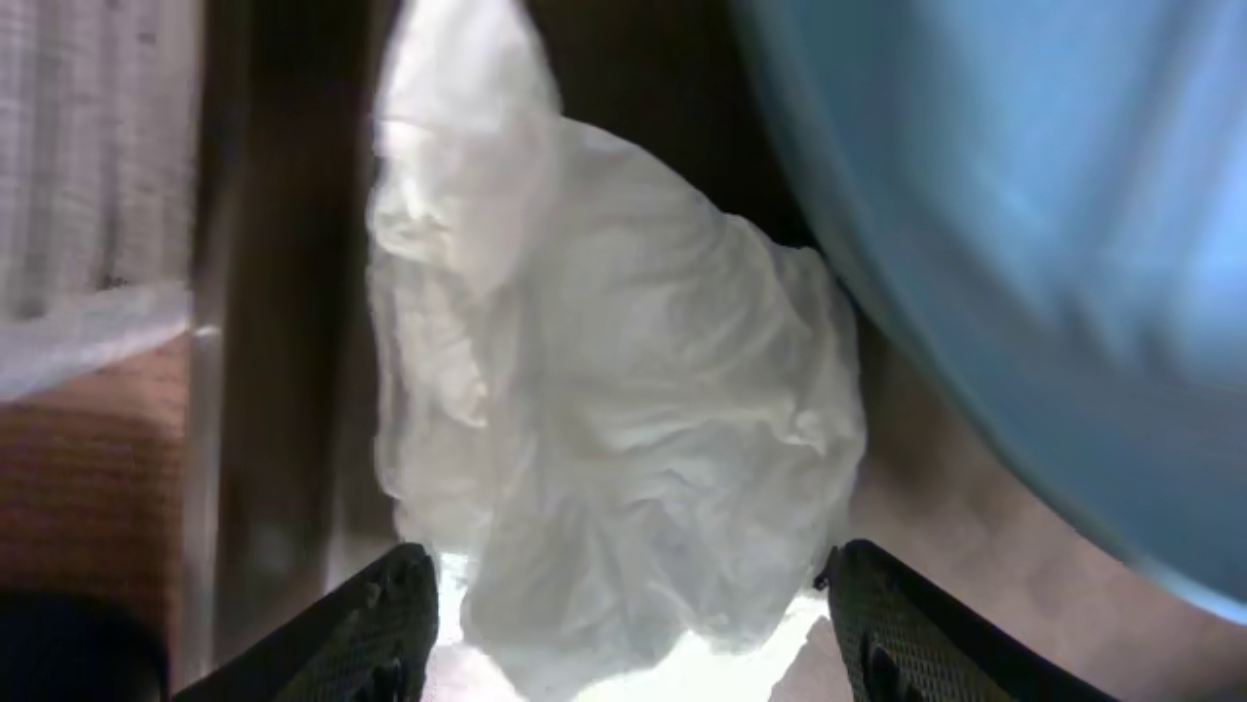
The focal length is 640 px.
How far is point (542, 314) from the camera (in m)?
0.088
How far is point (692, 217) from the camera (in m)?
0.090
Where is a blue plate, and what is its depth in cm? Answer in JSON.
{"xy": [1031, 234], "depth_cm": 10.6}
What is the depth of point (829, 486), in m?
0.092
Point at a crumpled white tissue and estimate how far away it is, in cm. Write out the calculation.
Position in the image: (603, 392)
Edge pixels: (378, 356), (857, 334)
Size in pixels = √((857 − 378)² + (356 − 334)²) = 480 px
Physical size ≈ 7.2 cm
Depth = focal length × physical size ÷ size in pixels = 640 × 7.2 ÷ 480 = 9.6 cm
